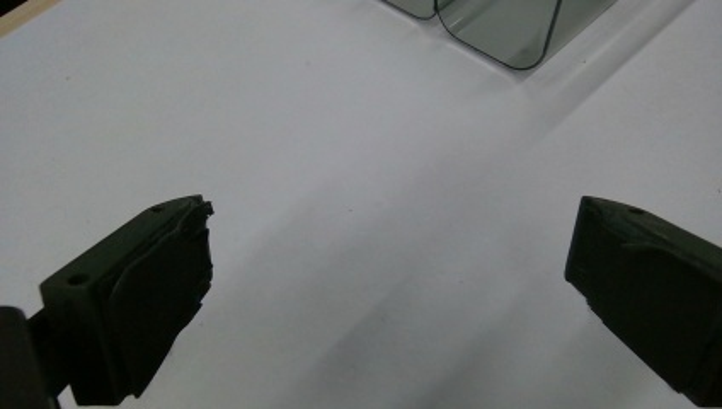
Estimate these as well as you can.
depth at the point at (666, 357):
7 centimetres
distance camera to the point at (641, 150):
14 centimetres
the point at (215, 208) vs the point at (108, 51) closest:
the point at (215, 208)
depth to the point at (137, 63):
23 centimetres
depth reading for the point at (516, 58):
16 centimetres
the point at (360, 348) camera distance:
13 centimetres
